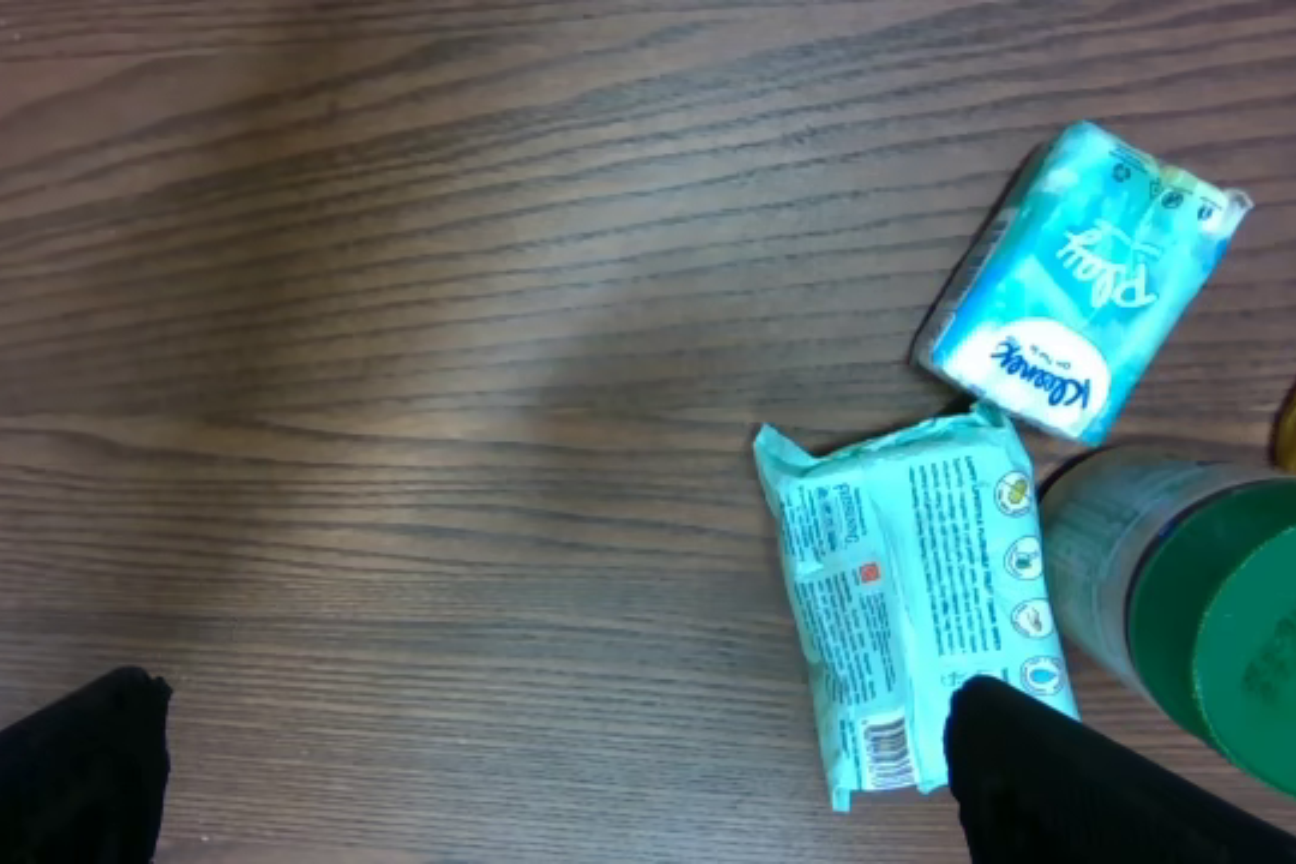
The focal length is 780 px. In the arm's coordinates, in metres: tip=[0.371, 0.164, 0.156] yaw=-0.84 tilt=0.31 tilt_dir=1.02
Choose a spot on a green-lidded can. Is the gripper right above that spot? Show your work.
Green-lidded can: pixel (1198, 548)
Going straight down, the gripper lands at: (624, 470)
Offset right in the image: about 0.129 m
Offset up in the image: about 0.000 m
Image right, in the arm's axes = (cos(yaw), sin(yaw)) = (cos(-0.84), sin(-0.84)) = (0.667, -0.745)
Image up, in the arm's axes = (-sin(yaw), cos(yaw)) = (0.745, 0.667)
Move = offset right * image right + offset up * image up = 0.129 * (0.667, -0.745) + 0.000 * (0.745, 0.667) = (0.086, -0.096) m
Goal = tip + move = (0.371, 0.164) + (0.086, -0.096) = (0.457, 0.068) m
Length of the move = sqrt(0.086^2 + (-0.096)^2) = 0.129 m
Lined up (within 0.02 m)? 0.129 >= 0.02, so no
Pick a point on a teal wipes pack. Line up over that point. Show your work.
Teal wipes pack: pixel (906, 514)
Going straight down, the gripper lands at: (624, 470)
Offset right in the image: about 0.080 m
Offset up in the image: about -0.005 m
Image right, in the arm's axes = (cos(yaw), sin(yaw)) = (cos(-0.84), sin(-0.84)) = (0.667, -0.745)
Image up, in the arm's axes = (-sin(yaw), cos(yaw)) = (0.745, 0.667)
Move = offset right * image right + offset up * image up = 0.080 * (0.667, -0.745) + (-0.005) * (0.745, 0.667) = (0.050, -0.063) m
Goal = tip + move = (0.371, 0.164) + (0.050, -0.063) = (0.421, 0.101) m
Length of the move = sqrt(0.050^2 + (-0.063)^2) = 0.080 m
Lined up before moving (within 0.02 m)? 0.080 >= 0.02, so no
